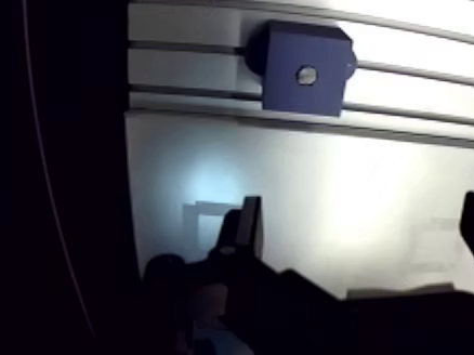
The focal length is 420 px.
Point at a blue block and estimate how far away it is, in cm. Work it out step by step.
Position in the image: (310, 49)
Opposite edges: (266, 64), (351, 73)
Apparent size = √((351 − 266)² + (73 − 64)²) = 85 px
Physical size ≈ 7.8 cm
Depth = focal length × physical size / apparent size = 420 × 7.8 / 85 = 38.5 cm
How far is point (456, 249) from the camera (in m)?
0.56
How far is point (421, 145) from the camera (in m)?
0.48
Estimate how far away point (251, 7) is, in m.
0.41
